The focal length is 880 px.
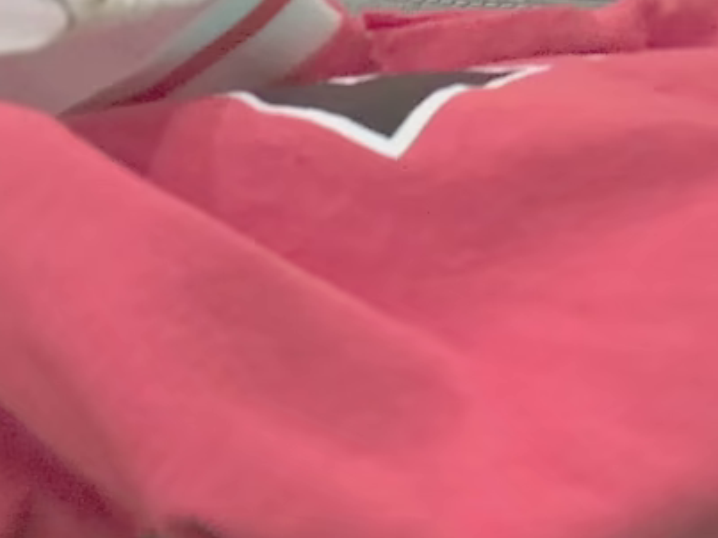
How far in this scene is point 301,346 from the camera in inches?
3.66

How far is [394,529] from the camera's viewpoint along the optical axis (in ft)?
0.27

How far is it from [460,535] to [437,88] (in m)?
0.07

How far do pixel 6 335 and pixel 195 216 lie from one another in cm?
2.4

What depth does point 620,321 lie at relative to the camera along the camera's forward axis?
99 millimetres

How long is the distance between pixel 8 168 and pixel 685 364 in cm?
7.4

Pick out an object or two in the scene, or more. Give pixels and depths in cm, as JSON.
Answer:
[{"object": "garment", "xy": [540, 305], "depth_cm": 10.4}]

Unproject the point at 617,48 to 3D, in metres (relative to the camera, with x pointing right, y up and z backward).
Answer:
(0.047, 0.040, -0.179)

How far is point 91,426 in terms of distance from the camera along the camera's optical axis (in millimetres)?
87

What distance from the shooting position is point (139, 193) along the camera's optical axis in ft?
0.32

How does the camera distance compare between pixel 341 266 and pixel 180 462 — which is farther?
pixel 341 266

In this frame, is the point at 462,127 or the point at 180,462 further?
the point at 462,127

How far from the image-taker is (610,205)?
0.357 feet

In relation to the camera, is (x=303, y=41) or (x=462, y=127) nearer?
(x=462, y=127)

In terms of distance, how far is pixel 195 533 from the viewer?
0.271 feet

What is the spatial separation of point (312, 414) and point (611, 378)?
0.03 meters

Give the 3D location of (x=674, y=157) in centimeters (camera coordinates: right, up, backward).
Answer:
(3.6, 1.2, -10.9)

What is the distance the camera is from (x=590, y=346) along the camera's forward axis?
9.8 centimetres
